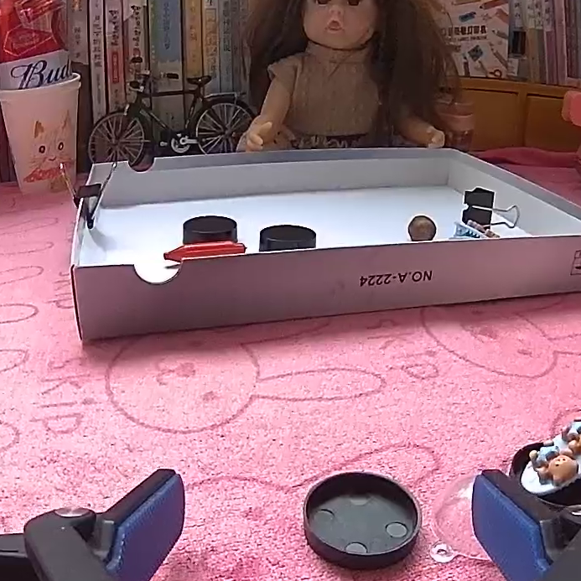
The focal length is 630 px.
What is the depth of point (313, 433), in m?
0.217
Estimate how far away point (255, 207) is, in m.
0.455
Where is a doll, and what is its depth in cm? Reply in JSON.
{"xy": [349, 55], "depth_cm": 52.2}
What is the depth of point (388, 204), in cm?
47.4
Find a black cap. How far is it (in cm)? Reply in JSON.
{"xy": [363, 521], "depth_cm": 17.6}
